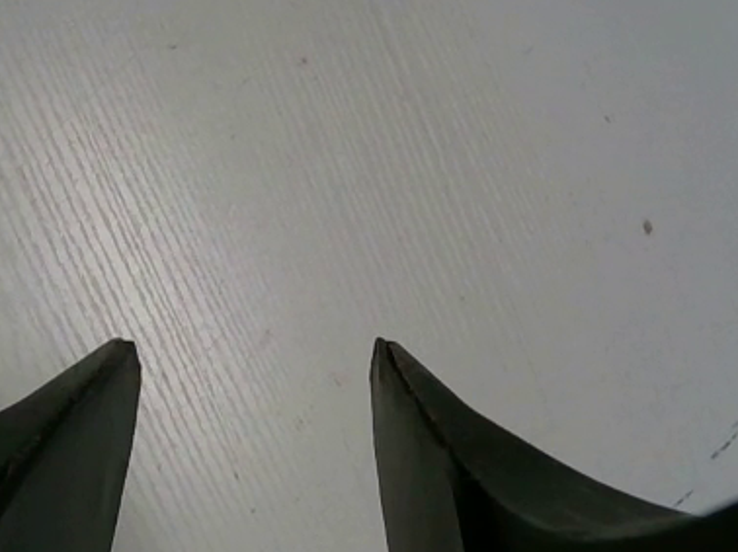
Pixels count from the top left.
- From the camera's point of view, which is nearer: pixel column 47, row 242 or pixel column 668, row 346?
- Pixel column 47, row 242.
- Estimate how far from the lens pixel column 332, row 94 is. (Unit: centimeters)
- 31.3 cm.
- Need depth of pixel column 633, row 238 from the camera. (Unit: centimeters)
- 37.8 cm.
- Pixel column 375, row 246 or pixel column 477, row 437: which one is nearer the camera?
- Pixel column 477, row 437.
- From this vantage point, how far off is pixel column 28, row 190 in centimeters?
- 25.2 cm.
